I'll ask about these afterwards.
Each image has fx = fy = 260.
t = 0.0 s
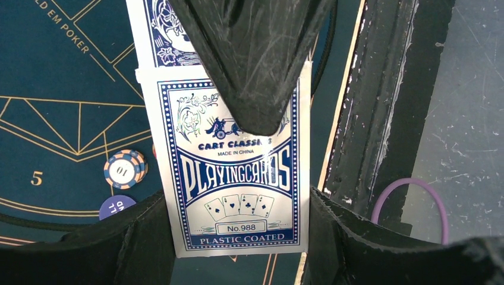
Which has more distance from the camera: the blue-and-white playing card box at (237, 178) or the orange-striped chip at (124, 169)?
The orange-striped chip is further away.
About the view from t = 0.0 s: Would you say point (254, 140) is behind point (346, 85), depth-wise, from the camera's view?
No
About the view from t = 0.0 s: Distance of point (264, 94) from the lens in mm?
Maybe 77 millimetres.
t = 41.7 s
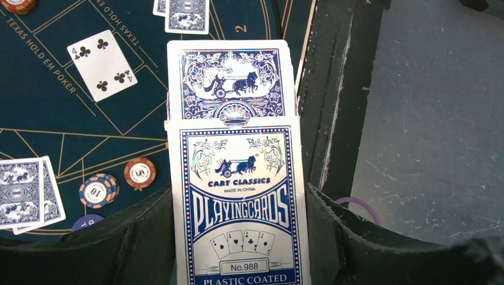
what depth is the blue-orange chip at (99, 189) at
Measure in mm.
Around 329 millimetres.
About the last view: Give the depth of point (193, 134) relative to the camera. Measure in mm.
Point (193, 134) sits about 123 millimetres away.
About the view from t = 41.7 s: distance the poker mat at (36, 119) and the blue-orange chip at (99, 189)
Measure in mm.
About 130 millimetres apart.
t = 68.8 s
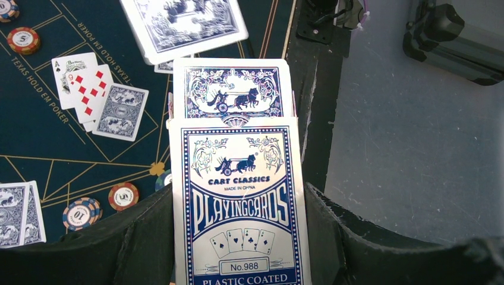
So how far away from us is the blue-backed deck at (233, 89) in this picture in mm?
Its depth is about 136 millimetres.
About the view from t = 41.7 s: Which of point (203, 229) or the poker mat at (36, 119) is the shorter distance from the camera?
Point (203, 229) is closest.
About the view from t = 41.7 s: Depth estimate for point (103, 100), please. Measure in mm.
Roughly 352 millimetres.
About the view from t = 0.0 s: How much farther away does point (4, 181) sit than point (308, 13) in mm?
By about 220 millimetres.
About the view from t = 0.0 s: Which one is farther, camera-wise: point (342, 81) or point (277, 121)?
I'd go with point (342, 81).
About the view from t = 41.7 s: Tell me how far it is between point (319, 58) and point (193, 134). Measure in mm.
Straight line: 332 millimetres.
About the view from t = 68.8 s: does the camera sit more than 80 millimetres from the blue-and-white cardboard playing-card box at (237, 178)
Yes
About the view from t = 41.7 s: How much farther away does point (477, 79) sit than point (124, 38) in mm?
Point (477, 79) is farther by 68 millimetres.
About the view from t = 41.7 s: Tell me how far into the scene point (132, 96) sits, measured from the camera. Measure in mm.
Somewhere near 358 millimetres.
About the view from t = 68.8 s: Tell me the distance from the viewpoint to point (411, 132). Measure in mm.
It's 491 millimetres away.
